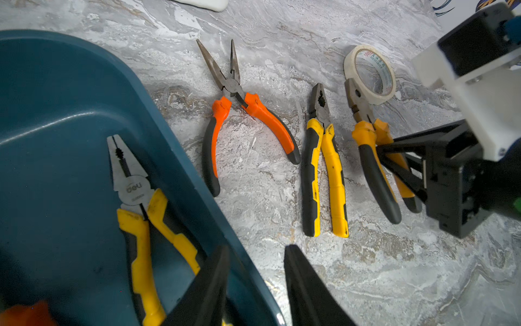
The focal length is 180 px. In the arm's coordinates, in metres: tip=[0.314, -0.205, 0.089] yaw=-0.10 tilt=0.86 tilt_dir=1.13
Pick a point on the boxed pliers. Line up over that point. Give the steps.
Boxed pliers: at (133, 183)
Spot straight below the gripper: (249, 253)
Offset right in the image ≈ -0.077 m
Offset up in the image ≈ 0.042 m
Image right, in the arm's axes = (cos(yaw), sin(yaw)) = (cos(-0.10), sin(-0.10)) = (0.995, -0.100)
Image up, in the arm's axes = (-sin(yaw), cos(yaw)) = (0.100, 0.995)
Move = offset right × image right + offset up × image up = -0.077 × (0.995, -0.100) + 0.042 × (0.100, 0.995) = (-0.072, 0.049) m
Goal = tip + move = (0.314, -0.205) + (-0.072, 0.049) = (0.242, -0.156) m
Length of the move = √((-0.072)² + 0.049²) = 0.087 m
Lined up already (within 0.02 m)? 0.087 ≥ 0.02, so no
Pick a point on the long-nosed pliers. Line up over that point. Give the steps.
Long-nosed pliers: at (233, 84)
Spot straight below the gripper: (249, 253)
Offset right in the image ≈ -0.003 m
Offset up in the image ≈ 0.142 m
Image right, in the arm's axes = (cos(yaw), sin(yaw)) = (cos(-0.10), sin(-0.10)) = (0.995, -0.100)
Image up, in the arm's axes = (-sin(yaw), cos(yaw)) = (0.100, 0.995)
Move = offset right × image right + offset up × image up = -0.003 × (0.995, -0.100) + 0.142 × (0.100, 0.995) = (0.011, 0.142) m
Goal = tip + move = (0.314, -0.205) + (0.011, 0.142) = (0.325, -0.063) m
Length of the move = √(0.011² + 0.142²) = 0.142 m
Lined up already (within 0.02 m)? 0.142 ≥ 0.02, so no
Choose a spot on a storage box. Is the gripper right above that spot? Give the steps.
Storage box: at (56, 84)
Spot straight below the gripper: (249, 253)
Offset right in the image ≈ -0.132 m
Offset up in the image ≈ 0.100 m
Image right, in the arm's axes = (cos(yaw), sin(yaw)) = (cos(-0.10), sin(-0.10)) = (0.995, -0.100)
Image up, in the arm's axes = (-sin(yaw), cos(yaw)) = (0.100, 0.995)
Move = offset right × image right + offset up × image up = -0.132 × (0.995, -0.100) + 0.100 × (0.100, 0.995) = (-0.121, 0.113) m
Goal = tip + move = (0.314, -0.205) + (-0.121, 0.113) = (0.193, -0.092) m
Length of the move = √((-0.121)² + 0.113²) = 0.166 m
Lined up (within 0.02 m)? 0.166 ≥ 0.02, so no
